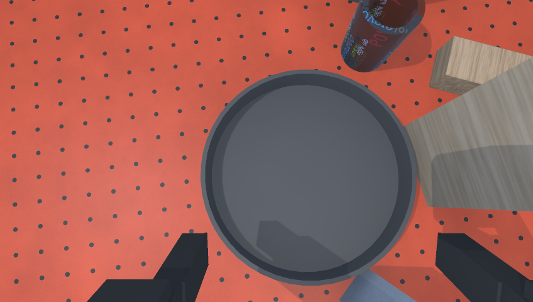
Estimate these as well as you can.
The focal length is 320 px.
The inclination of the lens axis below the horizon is 81 deg.
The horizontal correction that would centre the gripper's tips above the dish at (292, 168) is 40mm.
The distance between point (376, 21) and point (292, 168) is 107mm.
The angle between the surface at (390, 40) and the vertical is 1 deg.
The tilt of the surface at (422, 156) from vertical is 0 deg.
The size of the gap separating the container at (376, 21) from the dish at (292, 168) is 18mm.
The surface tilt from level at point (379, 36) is 90 deg.
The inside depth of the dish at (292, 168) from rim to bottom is 19mm.
